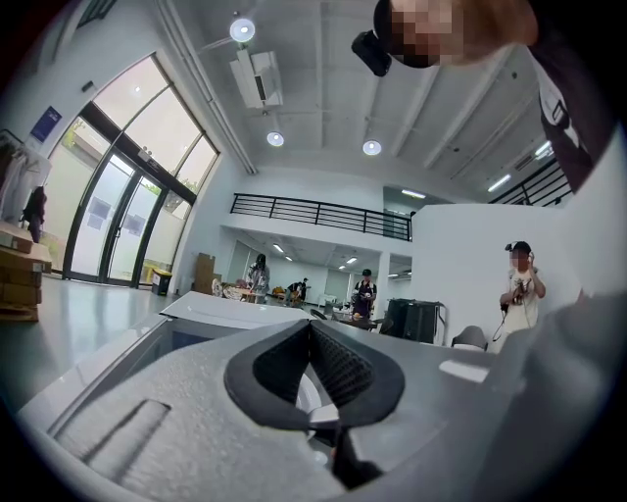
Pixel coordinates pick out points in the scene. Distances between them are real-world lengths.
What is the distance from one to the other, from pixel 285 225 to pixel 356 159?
343.0 centimetres

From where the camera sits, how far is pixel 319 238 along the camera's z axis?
13.646ft

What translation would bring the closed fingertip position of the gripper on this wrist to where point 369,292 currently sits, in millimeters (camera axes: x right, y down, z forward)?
(1091, 772, 2549)

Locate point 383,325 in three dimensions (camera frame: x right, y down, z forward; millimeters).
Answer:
(1303, 1383, 2382)

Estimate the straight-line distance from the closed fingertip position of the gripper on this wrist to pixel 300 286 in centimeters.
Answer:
571.1

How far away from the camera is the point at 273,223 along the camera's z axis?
4276 millimetres

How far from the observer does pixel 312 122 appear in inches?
146.12

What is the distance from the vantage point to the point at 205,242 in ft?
12.07

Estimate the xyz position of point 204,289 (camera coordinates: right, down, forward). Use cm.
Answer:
(-306.4, 114.6, 359.1)

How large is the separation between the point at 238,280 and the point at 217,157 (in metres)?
4.25

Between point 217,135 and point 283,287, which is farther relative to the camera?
point 283,287

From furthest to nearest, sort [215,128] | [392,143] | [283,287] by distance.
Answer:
[283,287] → [392,143] → [215,128]

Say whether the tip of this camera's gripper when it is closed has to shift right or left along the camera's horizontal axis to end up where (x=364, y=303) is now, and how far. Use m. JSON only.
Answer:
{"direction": "right", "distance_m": 1.000}

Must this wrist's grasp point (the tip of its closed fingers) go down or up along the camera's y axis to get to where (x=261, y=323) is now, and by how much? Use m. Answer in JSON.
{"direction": "down", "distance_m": 0.133}

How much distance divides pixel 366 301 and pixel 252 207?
13.801ft

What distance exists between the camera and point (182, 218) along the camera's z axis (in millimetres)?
3101

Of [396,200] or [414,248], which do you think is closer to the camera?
[414,248]

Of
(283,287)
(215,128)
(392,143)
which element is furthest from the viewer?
(283,287)

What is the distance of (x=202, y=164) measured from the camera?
3.30m

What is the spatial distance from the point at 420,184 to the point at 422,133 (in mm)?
1752

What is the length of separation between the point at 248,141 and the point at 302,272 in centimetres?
521.8

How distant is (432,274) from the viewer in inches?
116.75

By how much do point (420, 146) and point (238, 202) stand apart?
6.47m

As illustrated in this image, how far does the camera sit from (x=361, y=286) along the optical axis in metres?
2.71

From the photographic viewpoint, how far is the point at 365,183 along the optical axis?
4.47m

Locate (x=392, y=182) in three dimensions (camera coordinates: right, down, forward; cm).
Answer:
(272.4, -226.9, 443.0)
